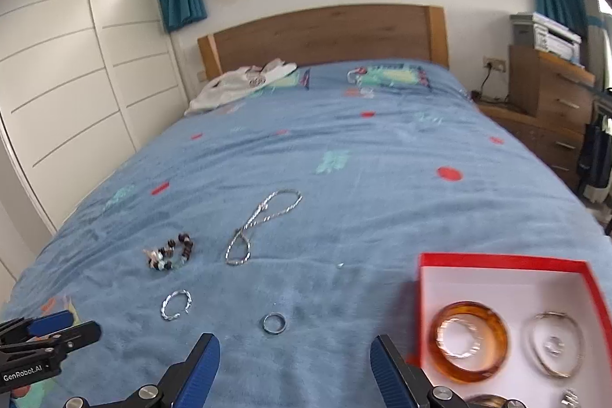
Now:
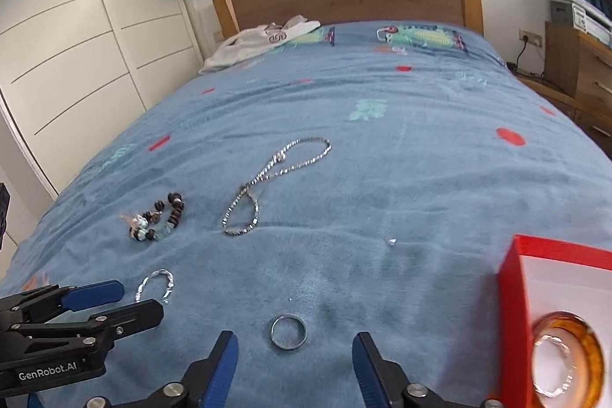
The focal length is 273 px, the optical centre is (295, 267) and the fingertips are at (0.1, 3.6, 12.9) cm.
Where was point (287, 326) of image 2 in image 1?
[274, 320]
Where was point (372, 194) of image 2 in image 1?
[329, 233]
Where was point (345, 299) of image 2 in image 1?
[310, 302]
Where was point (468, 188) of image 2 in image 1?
[402, 223]
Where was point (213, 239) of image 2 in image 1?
[218, 268]
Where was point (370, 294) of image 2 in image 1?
[325, 298]
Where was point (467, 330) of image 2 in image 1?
[390, 316]
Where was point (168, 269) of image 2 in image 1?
[186, 289]
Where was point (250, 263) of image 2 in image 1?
[246, 283]
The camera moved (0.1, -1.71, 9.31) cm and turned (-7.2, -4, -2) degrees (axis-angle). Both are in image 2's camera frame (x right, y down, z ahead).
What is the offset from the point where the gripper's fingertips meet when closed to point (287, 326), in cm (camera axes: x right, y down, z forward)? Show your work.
Match in image 1: (274, 320)
Lens distortion: small
Corrected for the turn = (274, 320) rotated by (7.2, 4, 2) degrees = (292, 285)
Parallax in y = 285 - 326 = -41 px
Pixels from centre = 285 - 267 = 18 px
Depth = (focal length * move down - pixels from centre * move ahead) / parallax = (273 * (-1.71) - 18 * 9.31) / (-41) = (-466.83 - 167.58) / (-41) = -634.41 / (-41) = 15.5 cm
Right of the camera = (x - centre x) * depth / focal length = (287 - 295) * 15.5 / 273 = -0.5 cm
Down from the camera = (y - centre y) * depth / focal length = (326 - 267) * 15.5 / 273 = 3.3 cm
Offset = (right, down, depth) - fingertips = (-0.5, 3.3, 15.5) - (0.1, 3.6, 12.9) = (-0.6, -0.3, 2.6) cm
Would the fingertips close on that exact spot? no
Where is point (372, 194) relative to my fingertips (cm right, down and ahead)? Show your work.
Match in image 1: (329, 233)
Lens distortion: too large to triangulate
Estimated depth: about 20.3 cm
Right of the camera: about 6.1 cm
Down from the camera: about -5.7 cm
Offset = (right, down, depth) - fingertips = (6.1, -5.7, 20.3) - (0.1, 3.6, 12.9) = (6.0, -9.3, 7.4) cm
Would the fingertips close on that exact spot? no
